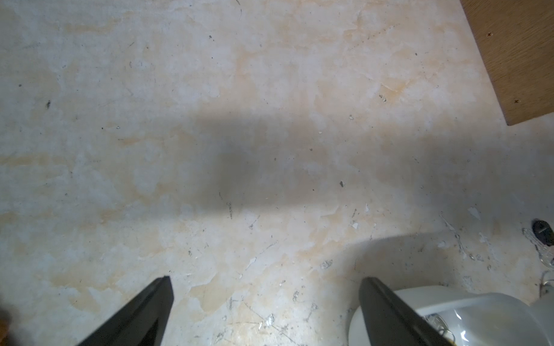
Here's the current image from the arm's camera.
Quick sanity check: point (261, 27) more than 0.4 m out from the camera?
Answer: No.
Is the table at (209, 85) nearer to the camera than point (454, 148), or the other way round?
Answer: The table at (209, 85) is closer.
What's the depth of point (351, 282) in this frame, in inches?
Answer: The camera is 8.6 in from point (351, 282).
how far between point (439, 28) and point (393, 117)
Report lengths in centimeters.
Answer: I'd say 16.3 cm.
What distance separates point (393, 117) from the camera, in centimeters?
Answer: Depth: 26.4 cm.
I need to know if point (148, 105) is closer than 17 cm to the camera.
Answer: No.
